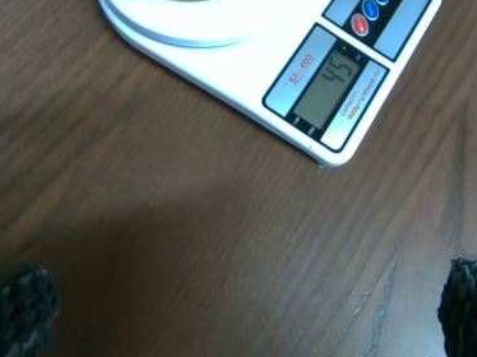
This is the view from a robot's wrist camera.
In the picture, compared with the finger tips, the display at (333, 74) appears higher.
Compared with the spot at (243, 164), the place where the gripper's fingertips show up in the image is lower.
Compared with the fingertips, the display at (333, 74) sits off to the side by 5cm right.
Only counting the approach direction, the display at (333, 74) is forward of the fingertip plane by 17cm.
